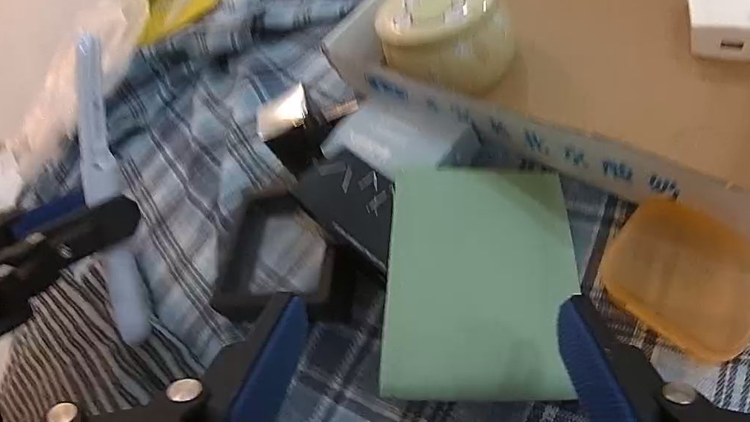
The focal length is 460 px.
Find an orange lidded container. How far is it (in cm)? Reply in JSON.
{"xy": [689, 273], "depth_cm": 13.1}
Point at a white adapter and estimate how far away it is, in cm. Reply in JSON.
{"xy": [726, 14], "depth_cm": 18.1}
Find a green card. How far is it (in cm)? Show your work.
Location: (474, 280)
Endpoints: (388, 282), (579, 290)
Span in the image = sqrt((579 - 388)^2 + (290 - 282)^2) = 191 px
Actual span ≈ 6.8 cm
Distance from the camera = focal length * actual span / span in the image = 460 * 6.8 / 191 = 16.4 cm
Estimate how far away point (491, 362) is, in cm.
13.5
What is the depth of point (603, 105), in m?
0.204
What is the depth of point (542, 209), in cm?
17.7
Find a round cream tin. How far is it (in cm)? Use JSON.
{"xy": [445, 29], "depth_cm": 20.7}
